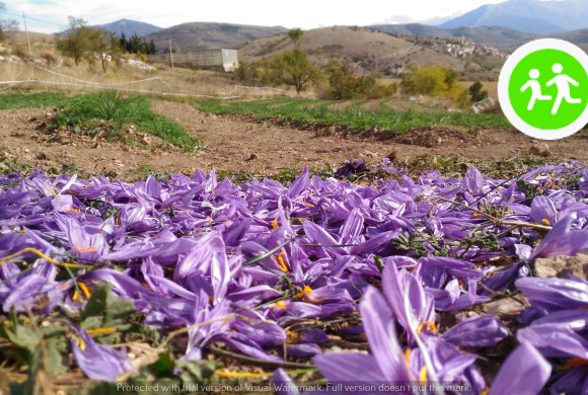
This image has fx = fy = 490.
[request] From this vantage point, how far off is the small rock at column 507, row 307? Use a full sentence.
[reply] Along the camera's viewing axis, the small rock at column 507, row 307 is 337 mm out.
